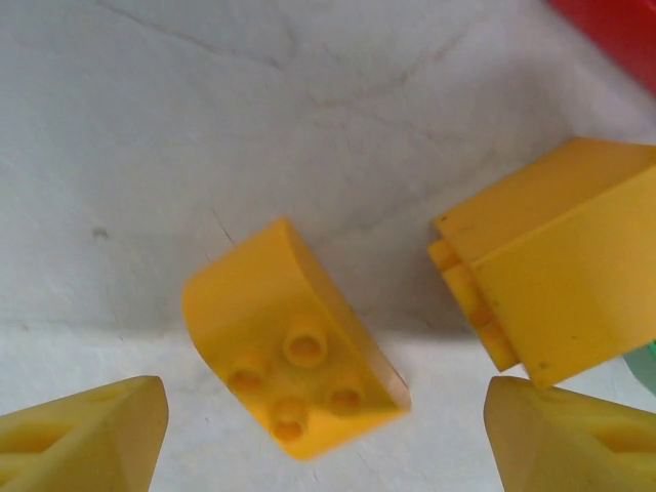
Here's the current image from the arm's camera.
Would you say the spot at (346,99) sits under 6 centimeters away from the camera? No
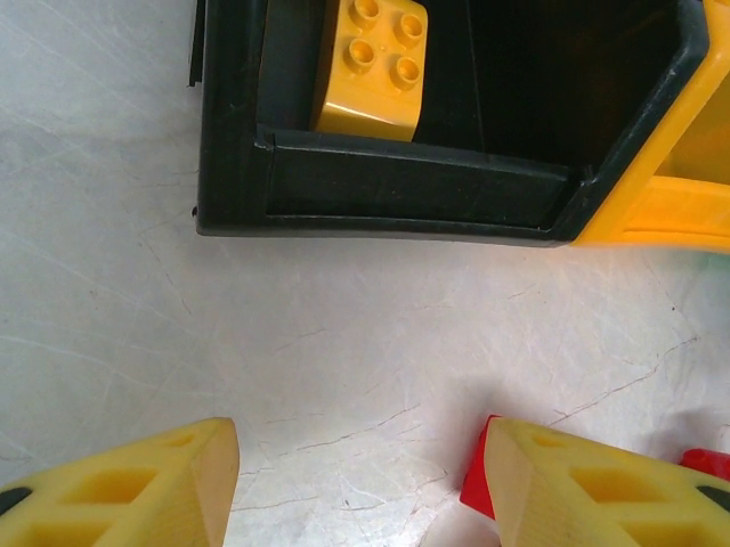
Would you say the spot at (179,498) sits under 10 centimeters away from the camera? Yes
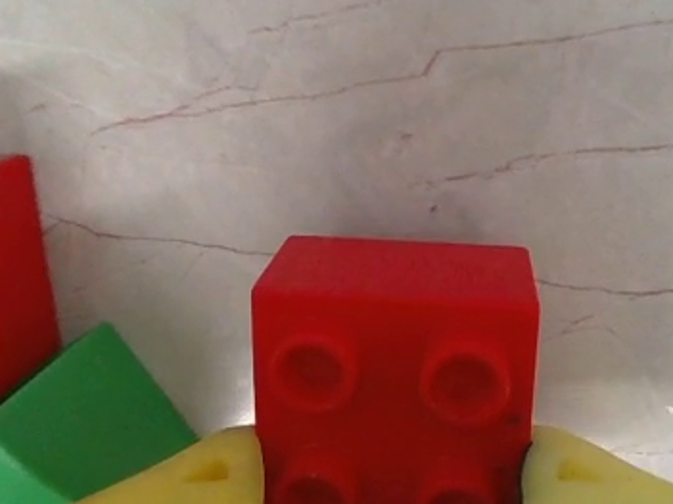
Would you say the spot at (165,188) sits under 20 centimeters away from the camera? Yes
